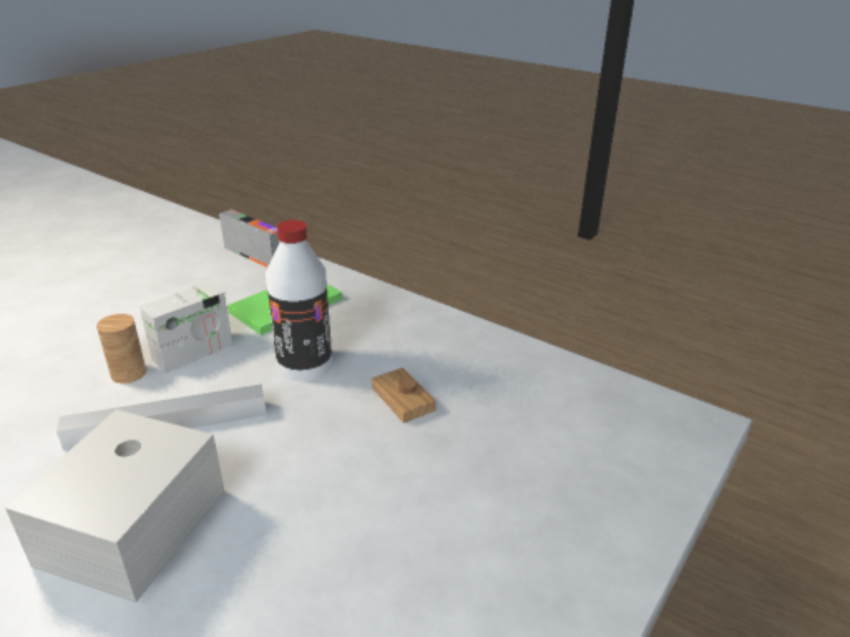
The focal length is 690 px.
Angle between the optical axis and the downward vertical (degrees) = 58
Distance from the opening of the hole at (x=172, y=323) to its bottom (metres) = 0.014
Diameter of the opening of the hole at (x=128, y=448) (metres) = 0.021
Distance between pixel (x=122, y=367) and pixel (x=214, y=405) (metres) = 0.134
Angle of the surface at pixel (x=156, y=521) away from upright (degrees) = 0
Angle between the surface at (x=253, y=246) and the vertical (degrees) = 0
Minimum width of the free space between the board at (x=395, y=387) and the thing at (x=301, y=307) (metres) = 0.058
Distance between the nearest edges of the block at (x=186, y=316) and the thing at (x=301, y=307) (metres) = 0.068
